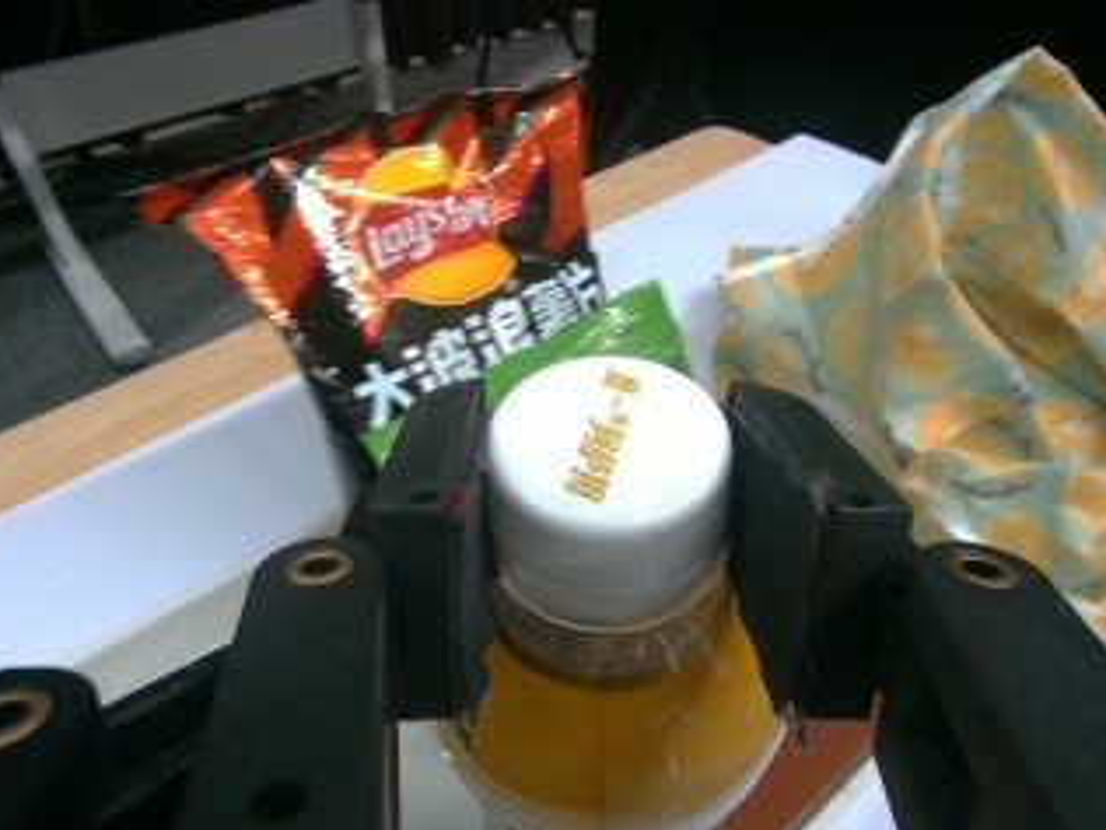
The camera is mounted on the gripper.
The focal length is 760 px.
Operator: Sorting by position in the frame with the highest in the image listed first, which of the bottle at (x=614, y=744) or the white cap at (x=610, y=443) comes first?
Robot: the white cap
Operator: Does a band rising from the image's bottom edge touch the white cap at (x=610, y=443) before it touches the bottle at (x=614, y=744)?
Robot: no
